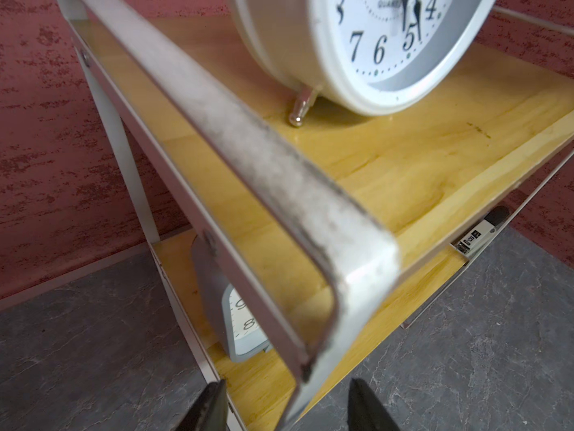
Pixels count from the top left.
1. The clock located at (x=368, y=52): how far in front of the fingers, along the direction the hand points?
That'd be 45 millimeters.
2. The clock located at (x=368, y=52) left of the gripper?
nope
